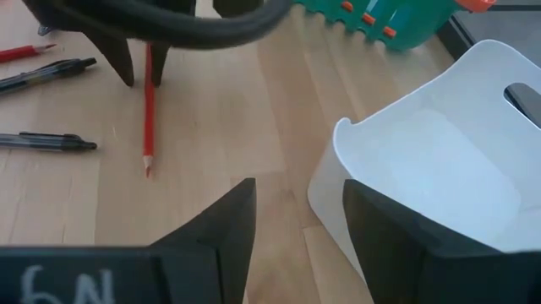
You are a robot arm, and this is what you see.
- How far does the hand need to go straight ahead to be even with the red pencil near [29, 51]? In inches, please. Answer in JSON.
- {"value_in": 5.9}
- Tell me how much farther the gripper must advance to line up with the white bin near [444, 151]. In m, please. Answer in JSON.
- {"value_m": 0.148}
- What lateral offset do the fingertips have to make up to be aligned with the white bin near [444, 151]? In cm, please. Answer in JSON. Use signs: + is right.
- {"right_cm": 15.5}
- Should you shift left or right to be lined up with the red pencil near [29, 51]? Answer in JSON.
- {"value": "left"}
